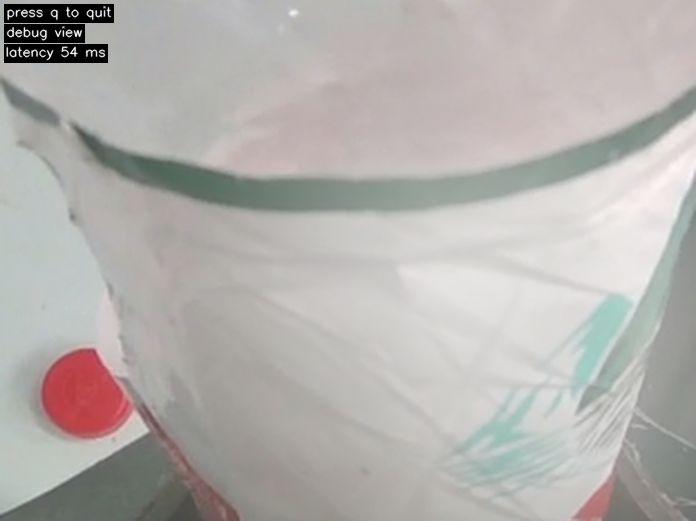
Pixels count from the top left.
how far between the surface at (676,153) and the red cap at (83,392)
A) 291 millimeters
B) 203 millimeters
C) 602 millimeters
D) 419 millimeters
A
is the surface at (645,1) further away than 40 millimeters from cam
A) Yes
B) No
A
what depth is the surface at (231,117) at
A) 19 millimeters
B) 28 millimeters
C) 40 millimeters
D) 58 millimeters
D
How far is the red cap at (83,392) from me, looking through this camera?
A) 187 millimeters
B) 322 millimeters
B
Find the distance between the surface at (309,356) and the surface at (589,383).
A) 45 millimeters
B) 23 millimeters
B
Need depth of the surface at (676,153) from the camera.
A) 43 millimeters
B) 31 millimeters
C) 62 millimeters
C
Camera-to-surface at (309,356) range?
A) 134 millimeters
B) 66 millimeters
B
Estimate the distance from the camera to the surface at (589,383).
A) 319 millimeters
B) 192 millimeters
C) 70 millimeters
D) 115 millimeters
C
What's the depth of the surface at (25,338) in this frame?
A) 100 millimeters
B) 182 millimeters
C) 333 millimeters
C
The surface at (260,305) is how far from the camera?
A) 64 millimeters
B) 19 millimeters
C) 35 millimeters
A
